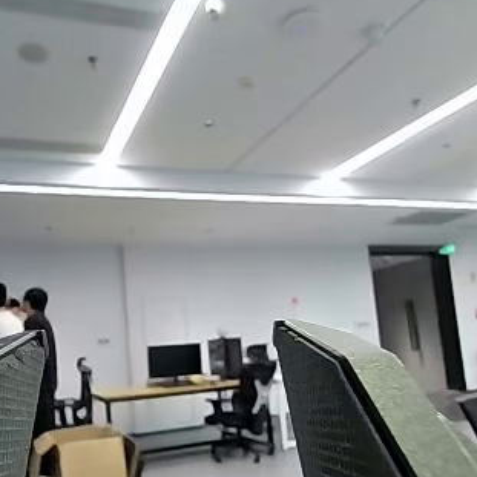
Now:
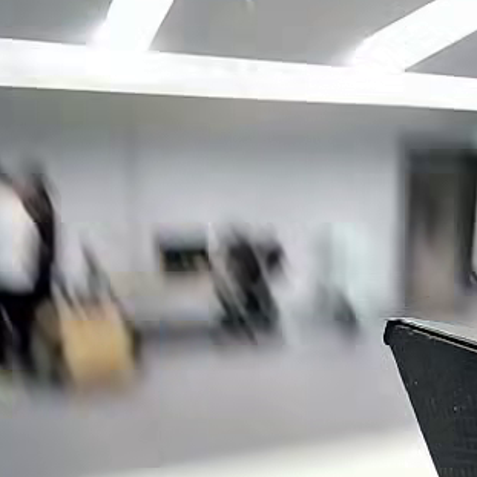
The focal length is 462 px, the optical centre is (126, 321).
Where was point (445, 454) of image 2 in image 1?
on the gripper
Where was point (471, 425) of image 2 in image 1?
on the gripper
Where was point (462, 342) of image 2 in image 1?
on the gripper
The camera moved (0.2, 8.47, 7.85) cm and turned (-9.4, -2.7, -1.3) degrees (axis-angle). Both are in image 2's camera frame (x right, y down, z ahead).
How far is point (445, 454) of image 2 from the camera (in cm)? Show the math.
Same point in image 1: it moves with the camera, so can't triangulate
Depth by eye ≈ 7.9 cm
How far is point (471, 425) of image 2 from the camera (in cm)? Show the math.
Same point in image 1: it moves with the camera, so can't triangulate
Depth by eye ≈ 7.1 cm
